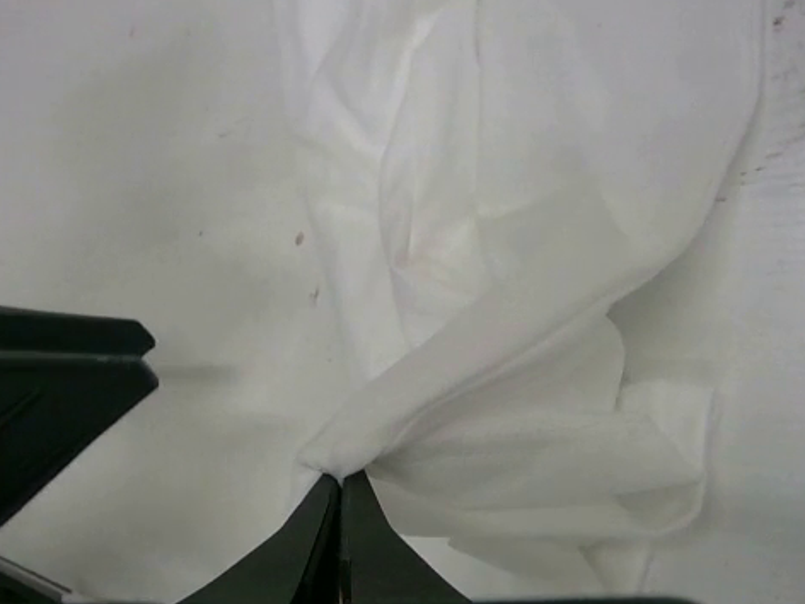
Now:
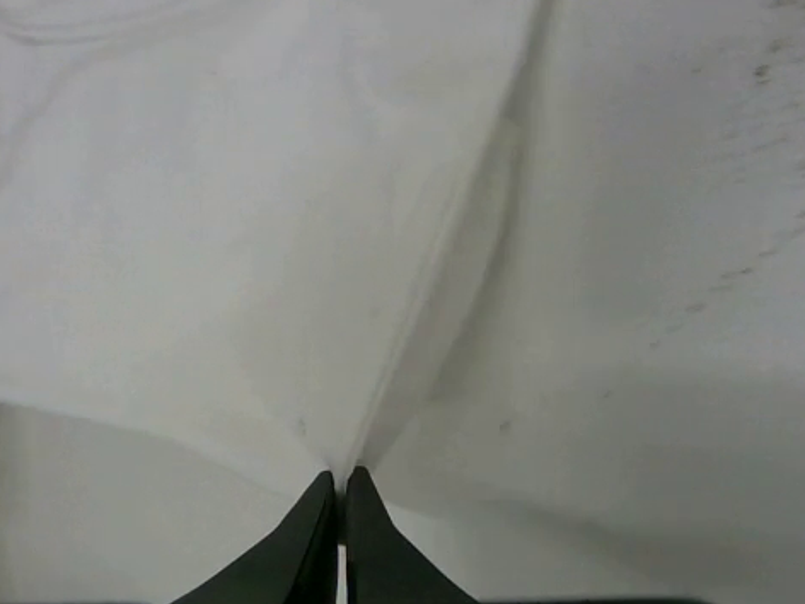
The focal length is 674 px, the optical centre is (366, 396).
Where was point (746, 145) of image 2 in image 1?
[765, 77]
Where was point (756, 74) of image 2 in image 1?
[776, 23]
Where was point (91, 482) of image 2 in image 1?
hidden
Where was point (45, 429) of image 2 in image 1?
hidden
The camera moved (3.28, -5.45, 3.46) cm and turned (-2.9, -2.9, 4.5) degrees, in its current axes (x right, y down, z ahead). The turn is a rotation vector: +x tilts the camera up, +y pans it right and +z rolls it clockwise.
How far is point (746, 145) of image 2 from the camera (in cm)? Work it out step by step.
Same point in image 1: (765, 77)
Lens distortion: small
Without the rotation = (765, 77) rotated by (2.9, 2.9, -4.5) degrees = (795, -11)
Shift in y = -11 - 145 = -156 px
Pixels from centre = -11 - 396 = -407 px
Depth = (focal length · move down - pixels from centre · move ahead) / shift = (674 · (-5.45) - (-407) · 3.46) / (-156) = (-3673.3 - (-1408.22)) / (-156) = -2265.08 / (-156) = 14.5 cm
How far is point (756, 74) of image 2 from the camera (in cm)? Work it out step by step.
Same point in image 1: (776, 23)
Lens distortion: small
Without the rotation = (776, 23) rotated by (2.9, 2.9, -4.5) degrees = (804, -71)
Shift in y = -71 - 74 = -145 px
Pixels from centre = -71 - 396 = -467 px
Depth = (focal length · move down - pixels from centre · move ahead) / shift = (674 · (-5.45) - (-467) · 3.46) / (-145) = (-3673.3 - (-1615.82)) / (-145) = -2057.48 / (-145) = 14.2 cm
